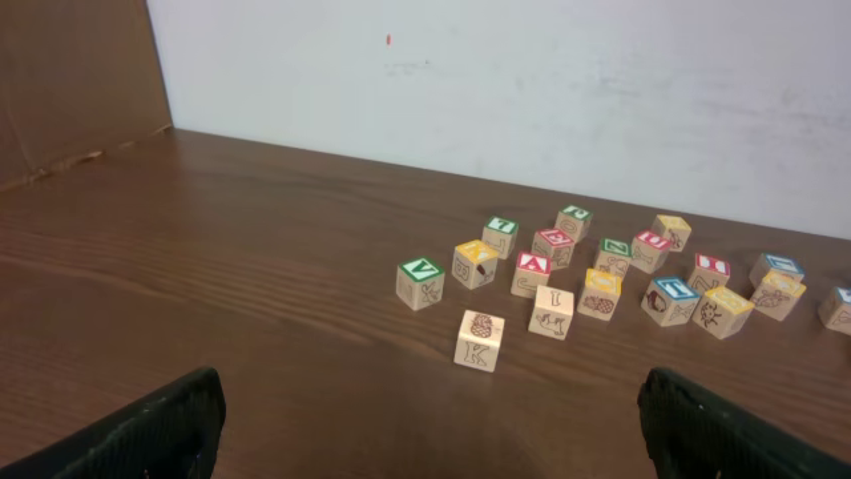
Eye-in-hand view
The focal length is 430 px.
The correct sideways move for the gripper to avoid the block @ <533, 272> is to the left.
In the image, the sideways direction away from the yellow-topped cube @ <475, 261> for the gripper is left.
